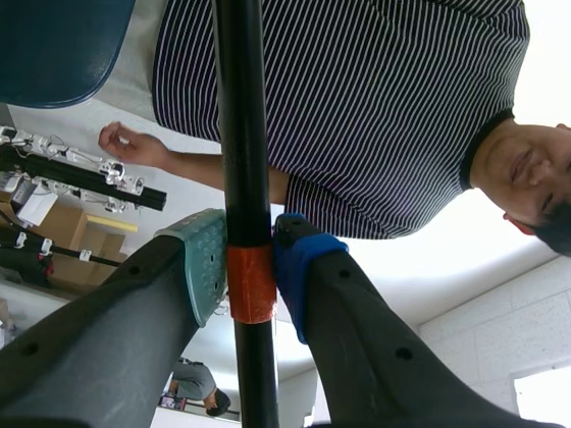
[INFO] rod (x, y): (244, 124)
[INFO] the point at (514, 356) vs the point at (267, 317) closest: The point at (267, 317)
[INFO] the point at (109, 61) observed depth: 0.439 meters
